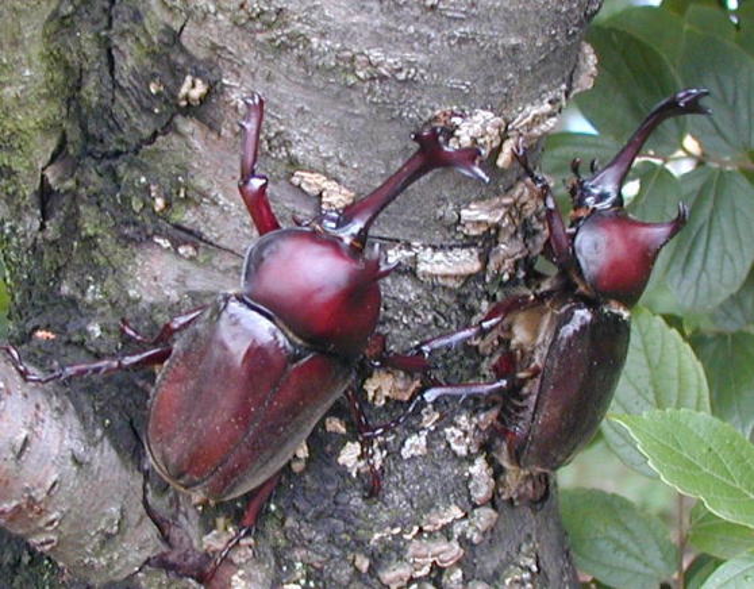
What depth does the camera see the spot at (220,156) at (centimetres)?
About 25.8 cm

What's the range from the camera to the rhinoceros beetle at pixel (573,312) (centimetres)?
About 29.1 cm

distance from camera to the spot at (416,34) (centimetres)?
About 24.7 cm

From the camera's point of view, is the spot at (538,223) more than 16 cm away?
Yes

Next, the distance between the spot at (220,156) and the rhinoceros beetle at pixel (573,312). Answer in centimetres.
About 6.9 cm

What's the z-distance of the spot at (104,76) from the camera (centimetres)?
About 26.1 cm

